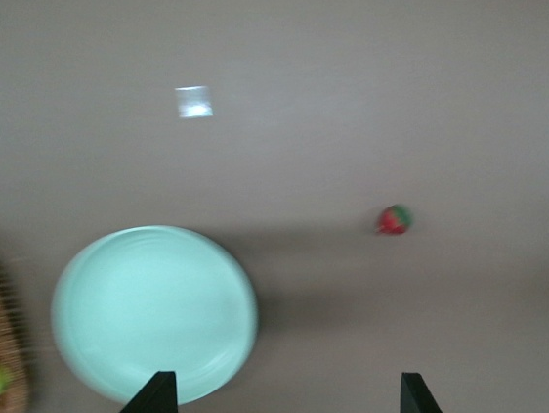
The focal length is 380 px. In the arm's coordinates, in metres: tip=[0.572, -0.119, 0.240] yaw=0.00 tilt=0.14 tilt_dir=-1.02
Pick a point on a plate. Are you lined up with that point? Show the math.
Plate: pixel (152, 298)
Spot straight below the gripper: (286, 246)
Gap right in the image ≈ -0.146 m
Gap up in the image ≈ -0.051 m
Image right, in the arm's axes = (cos(yaw), sin(yaw)) = (cos(0.00), sin(0.00)) = (1.000, 0.000)
Image up, in the arm's axes = (-sin(yaw), cos(yaw)) = (0.000, 1.000)
Move = gap right * image right + gap up * image up = -0.146 * (1.000, 0.000) + (-0.051) * (0.000, 1.000) = (-0.146, -0.051) m
Target = tip + move = (0.572, -0.119) + (-0.146, -0.051) = (0.426, -0.170) m
Distance to move = sqrt((-0.146)^2 + (-0.051)^2) = 0.155 m
Lined up (within 0.02 m)? 0.155 >= 0.02, so no
